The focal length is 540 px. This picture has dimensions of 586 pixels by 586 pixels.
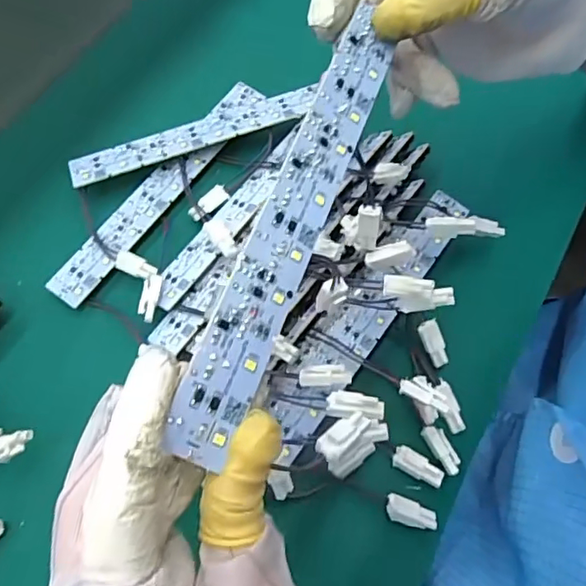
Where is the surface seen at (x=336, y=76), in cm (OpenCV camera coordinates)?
(1.7, -8.6, 20.4)

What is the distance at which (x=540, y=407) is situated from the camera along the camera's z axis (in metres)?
0.294

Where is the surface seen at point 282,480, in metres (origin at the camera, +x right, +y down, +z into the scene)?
(-0.005, 0.089, 0.270)

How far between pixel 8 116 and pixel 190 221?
233 millimetres

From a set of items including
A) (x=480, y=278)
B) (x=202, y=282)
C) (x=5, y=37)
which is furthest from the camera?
(x=5, y=37)

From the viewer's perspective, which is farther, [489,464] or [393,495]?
[489,464]

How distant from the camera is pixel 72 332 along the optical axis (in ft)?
1.049

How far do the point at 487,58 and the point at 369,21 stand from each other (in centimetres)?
7.9

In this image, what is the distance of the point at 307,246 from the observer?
18.9 centimetres

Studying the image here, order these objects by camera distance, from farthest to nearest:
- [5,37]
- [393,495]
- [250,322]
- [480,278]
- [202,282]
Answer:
[5,37] > [480,278] > [202,282] > [393,495] > [250,322]

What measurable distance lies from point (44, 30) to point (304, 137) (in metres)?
0.336

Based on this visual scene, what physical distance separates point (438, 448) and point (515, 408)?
0.343 feet

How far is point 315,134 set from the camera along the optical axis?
0.642 ft

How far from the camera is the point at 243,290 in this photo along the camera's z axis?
17.4 centimetres

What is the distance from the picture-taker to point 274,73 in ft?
1.530

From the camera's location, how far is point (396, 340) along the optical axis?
0.325 m

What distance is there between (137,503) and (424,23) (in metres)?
0.202

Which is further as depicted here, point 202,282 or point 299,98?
point 299,98

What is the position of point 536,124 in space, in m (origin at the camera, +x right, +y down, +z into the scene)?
(0.175, -0.122, 0.379)

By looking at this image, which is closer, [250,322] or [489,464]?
[250,322]

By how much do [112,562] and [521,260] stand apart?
0.322 m

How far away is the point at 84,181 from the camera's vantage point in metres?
0.332

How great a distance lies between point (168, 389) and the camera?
0.154 m
